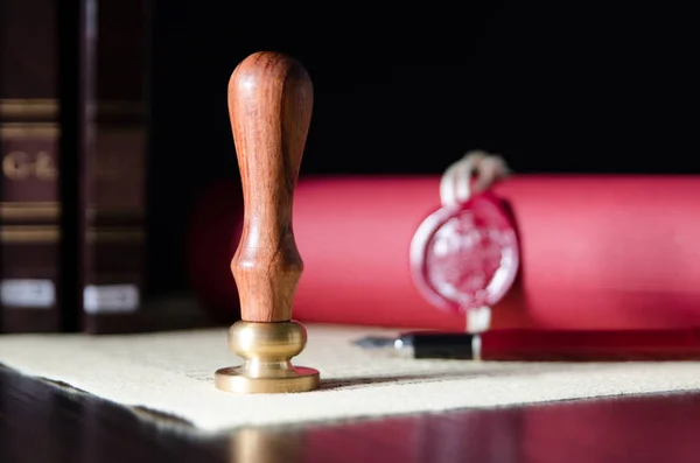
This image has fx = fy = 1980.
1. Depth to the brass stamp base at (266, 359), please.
48.7 centimetres from the camera.
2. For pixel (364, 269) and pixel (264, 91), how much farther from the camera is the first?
Pixel (364, 269) is farther by 17.5 centimetres.
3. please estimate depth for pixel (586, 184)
Pixel (586, 184) sits about 62.4 centimetres away.
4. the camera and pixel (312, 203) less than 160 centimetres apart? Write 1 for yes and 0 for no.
1
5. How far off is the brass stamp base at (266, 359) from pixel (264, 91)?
6.6 centimetres or so.
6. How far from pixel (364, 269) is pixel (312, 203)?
Around 3.3 centimetres, point to point.
